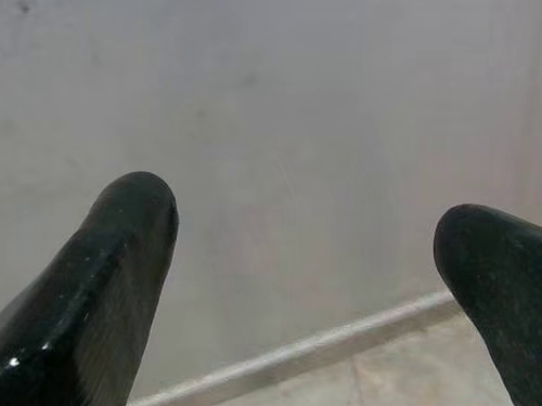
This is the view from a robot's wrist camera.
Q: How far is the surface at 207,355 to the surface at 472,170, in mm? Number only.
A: 621
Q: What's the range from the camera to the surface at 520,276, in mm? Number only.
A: 74
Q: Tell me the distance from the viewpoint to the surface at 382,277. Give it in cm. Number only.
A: 88.2
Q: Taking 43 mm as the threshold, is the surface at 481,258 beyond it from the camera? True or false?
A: true
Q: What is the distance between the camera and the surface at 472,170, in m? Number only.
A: 0.786
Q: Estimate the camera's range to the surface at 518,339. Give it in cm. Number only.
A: 7.5
